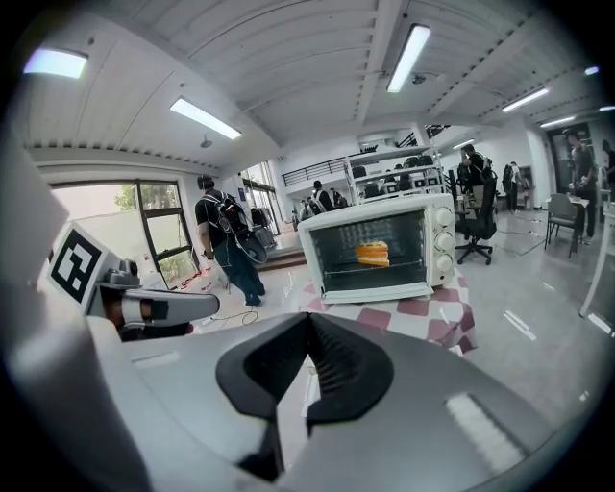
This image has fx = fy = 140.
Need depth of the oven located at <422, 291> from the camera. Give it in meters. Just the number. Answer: 0.326
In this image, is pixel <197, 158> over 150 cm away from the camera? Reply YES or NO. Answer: YES.
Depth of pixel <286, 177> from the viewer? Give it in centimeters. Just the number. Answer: 538.9
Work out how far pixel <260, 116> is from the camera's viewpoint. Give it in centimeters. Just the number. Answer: 200.3
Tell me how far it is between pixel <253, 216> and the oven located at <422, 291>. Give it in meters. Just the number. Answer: 4.733
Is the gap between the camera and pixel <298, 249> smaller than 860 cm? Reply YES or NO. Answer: YES.
